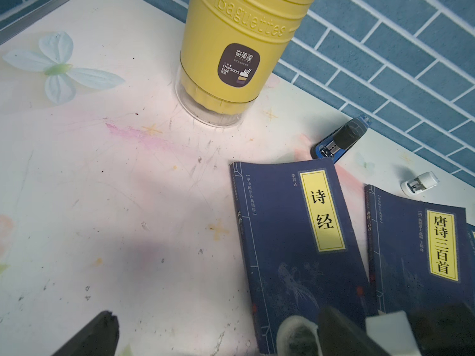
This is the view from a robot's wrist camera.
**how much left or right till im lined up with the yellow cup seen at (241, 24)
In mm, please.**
right by 21mm

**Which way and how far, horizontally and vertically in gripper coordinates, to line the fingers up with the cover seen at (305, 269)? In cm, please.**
right by 9.2cm / down by 8.1cm

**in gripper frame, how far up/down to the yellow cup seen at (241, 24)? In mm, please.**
up by 126mm

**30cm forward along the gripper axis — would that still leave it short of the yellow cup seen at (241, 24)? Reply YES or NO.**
NO

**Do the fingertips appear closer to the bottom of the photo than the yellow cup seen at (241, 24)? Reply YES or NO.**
YES

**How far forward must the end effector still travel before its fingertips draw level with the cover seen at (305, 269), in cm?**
10.3cm

